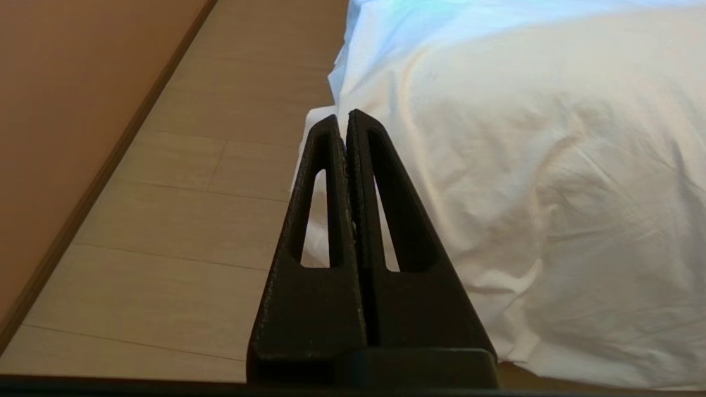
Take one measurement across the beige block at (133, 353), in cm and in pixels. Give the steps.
Physical size ≈ 39.5 cm
Edge pixels: (6, 349), (215, 357)
Size in the image = √((215 - 6)² + (357 - 349)²) = 209 px
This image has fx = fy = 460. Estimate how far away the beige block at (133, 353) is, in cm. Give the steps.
Distance from the camera = focal length · physical size / size in the image = 460 · 39.5 / 209 = 86.9 cm
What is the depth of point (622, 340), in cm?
56.6
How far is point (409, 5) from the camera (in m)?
0.66
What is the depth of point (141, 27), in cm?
124.6
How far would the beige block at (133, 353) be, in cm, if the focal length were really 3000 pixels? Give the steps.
Distance from the camera = focal length · physical size / size in the image = 3000 · 39.5 / 209 = 567.0 cm
